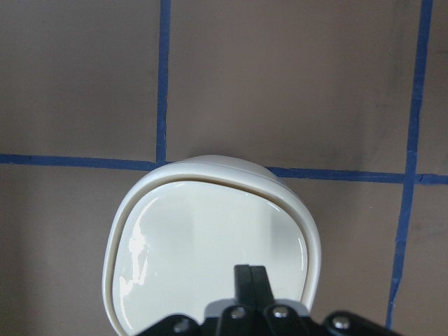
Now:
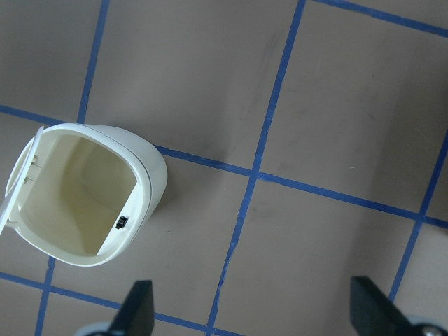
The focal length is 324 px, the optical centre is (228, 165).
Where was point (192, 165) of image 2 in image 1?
[319, 184]
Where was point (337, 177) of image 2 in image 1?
out of view
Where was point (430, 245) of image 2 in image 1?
out of view
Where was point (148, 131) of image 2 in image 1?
[252, 150]
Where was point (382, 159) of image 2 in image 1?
out of view
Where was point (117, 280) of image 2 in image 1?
out of view
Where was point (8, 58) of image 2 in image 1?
[54, 95]
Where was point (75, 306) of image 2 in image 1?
out of view
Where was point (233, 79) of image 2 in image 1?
[357, 54]
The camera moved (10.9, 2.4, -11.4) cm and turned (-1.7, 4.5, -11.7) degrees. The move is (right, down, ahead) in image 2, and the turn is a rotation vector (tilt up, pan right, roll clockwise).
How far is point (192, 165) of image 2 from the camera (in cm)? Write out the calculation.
Match in image 1: (319, 184)
Lens distortion: small
With the camera's turn undone = (319, 184) rotated by (1.7, -4.5, 11.7) degrees = (287, 189)
Disparity in x = 287 − 192 = 95 px
Pixels from centre = 287 − 228 = 59 px
Depth = (focal length × move right − pixels from centre × move ahead) / disparity = (324 × 10.9 − 59 × (-11.4)) / 95 = (3531.6 − (-672.6)) / 95 = 4204.2 / 95 = 44.3 cm
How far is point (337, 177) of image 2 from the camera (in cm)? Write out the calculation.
Match in image 1: out of view, so can't triangulate
Estimated depth ≈ 43.7 cm
